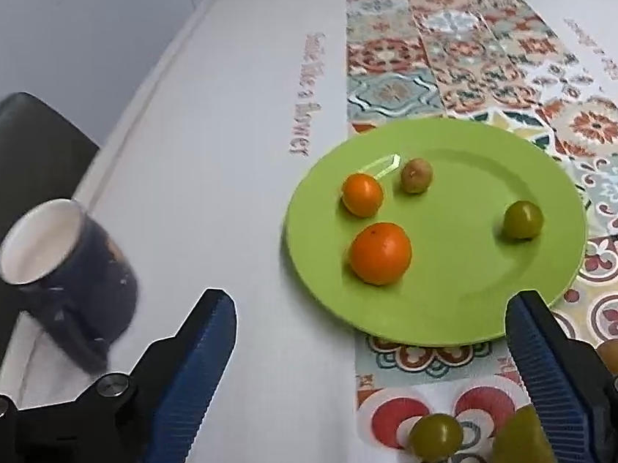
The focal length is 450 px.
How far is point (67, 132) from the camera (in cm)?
46.1
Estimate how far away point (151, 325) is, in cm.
29.0
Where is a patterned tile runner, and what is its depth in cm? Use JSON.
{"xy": [438, 37], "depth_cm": 57.9}
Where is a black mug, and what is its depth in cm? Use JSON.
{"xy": [68, 268], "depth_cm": 23.2}
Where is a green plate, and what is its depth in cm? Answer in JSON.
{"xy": [450, 298], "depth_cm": 28.2}
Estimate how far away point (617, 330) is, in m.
0.25
